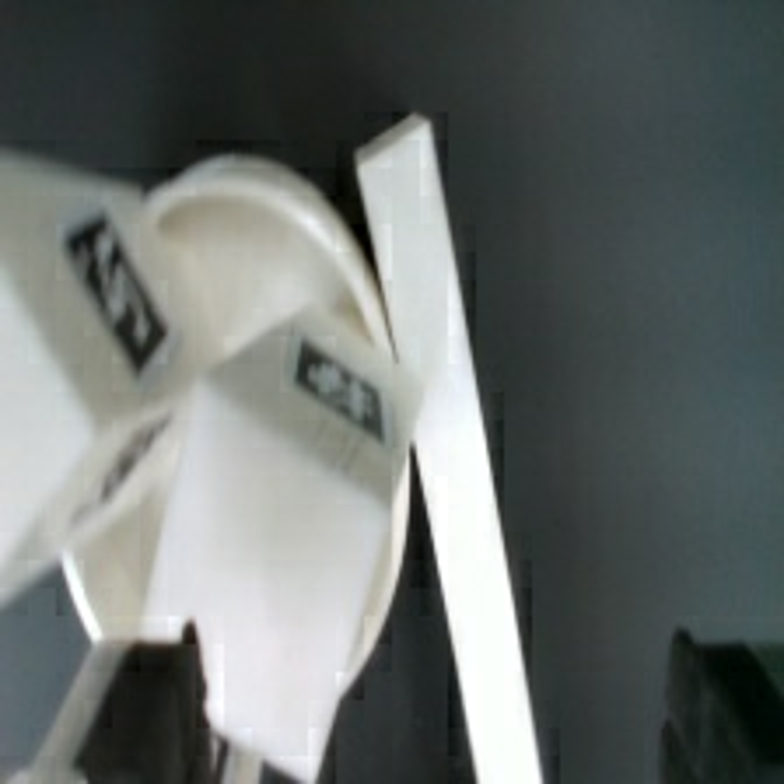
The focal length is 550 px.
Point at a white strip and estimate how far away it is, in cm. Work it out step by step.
Pixel: (397, 173)
Opposite edges: (417, 459), (483, 448)
Span in the image = √((483 - 417)² + (459 - 448)²) = 67 px
Physical span ≈ 1.9 cm
Distance from the camera = focal length × physical span / span in the image = 550 × 1.9 / 67 = 15.6 cm
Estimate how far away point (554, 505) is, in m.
0.204
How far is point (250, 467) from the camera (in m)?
0.094
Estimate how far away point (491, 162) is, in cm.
18.0
